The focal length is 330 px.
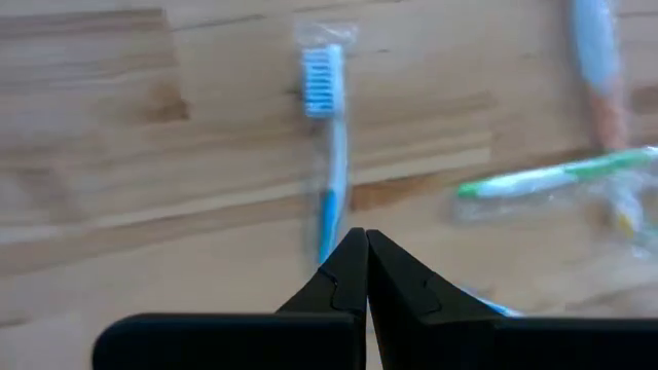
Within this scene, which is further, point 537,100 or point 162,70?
point 537,100

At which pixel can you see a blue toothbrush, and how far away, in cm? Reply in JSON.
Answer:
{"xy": [338, 154], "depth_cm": 16.5}

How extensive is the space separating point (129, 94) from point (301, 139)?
0.073 m

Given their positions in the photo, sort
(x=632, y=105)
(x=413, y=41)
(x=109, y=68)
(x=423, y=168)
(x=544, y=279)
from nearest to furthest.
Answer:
(x=109, y=68) < (x=413, y=41) < (x=423, y=168) < (x=632, y=105) < (x=544, y=279)

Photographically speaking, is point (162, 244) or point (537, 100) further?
point (537, 100)

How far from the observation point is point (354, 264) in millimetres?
76

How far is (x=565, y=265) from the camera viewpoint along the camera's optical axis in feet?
0.813

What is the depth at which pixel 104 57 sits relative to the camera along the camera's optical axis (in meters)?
0.125

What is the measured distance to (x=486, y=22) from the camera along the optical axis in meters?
0.157

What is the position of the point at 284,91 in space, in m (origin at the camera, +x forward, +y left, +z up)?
(0.147, 0.021, 0.042)

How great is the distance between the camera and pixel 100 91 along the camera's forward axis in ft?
0.423

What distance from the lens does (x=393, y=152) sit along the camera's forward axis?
17.2cm

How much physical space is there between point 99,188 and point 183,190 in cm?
3.4

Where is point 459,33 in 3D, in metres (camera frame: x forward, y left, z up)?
(0.156, -0.060, 0.073)

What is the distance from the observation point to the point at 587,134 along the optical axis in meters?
0.200

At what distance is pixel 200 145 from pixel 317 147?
0.053 meters

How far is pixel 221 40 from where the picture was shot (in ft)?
0.435

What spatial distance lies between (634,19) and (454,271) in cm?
17.2
